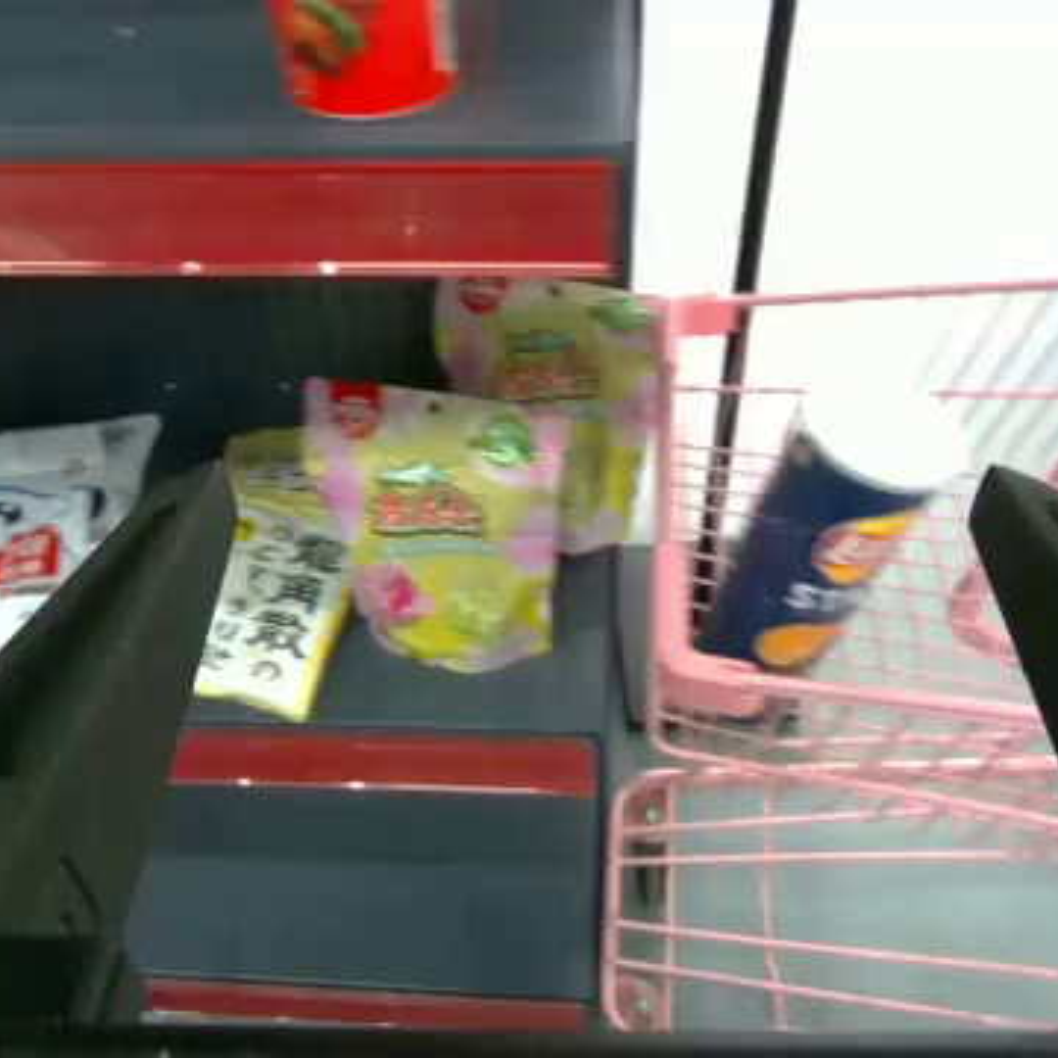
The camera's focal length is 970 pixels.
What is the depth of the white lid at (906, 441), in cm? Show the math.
Actual span ~ 7.0 cm
Edges: (804, 430), (968, 448)
Span in the image = sqrt((968 - 804)**2 + (448 - 430)**2) = 165 px
Depth = focal length * actual span / span in the image = 970 * 7.0 / 165 = 41.2 cm
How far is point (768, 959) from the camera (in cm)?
104.8
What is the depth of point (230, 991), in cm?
95.8
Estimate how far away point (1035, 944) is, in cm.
108.1
